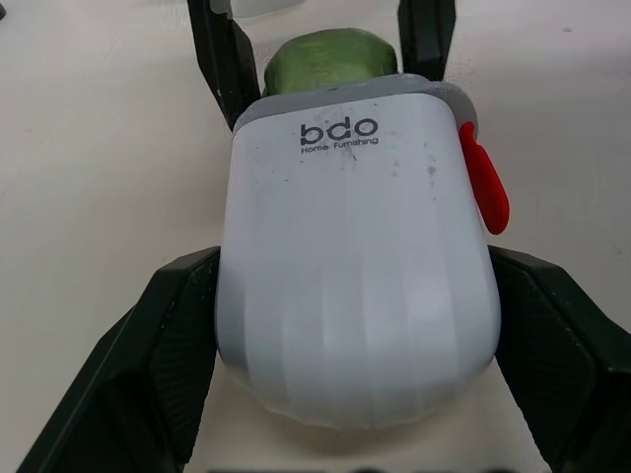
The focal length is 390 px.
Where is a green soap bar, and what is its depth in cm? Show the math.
Location: (327, 58)
Opposite edges: (266, 69), (391, 47)
Apparent size = √((391 - 266)² + (69 - 47)²) = 127 px
Actual size ≈ 4.1 cm
Distance from the camera = focal length · actual size / apparent size = 390 · 4.1 / 127 = 12.6 cm
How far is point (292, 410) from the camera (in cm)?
7.6
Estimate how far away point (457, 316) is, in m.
0.070
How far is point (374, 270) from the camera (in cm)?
7.4
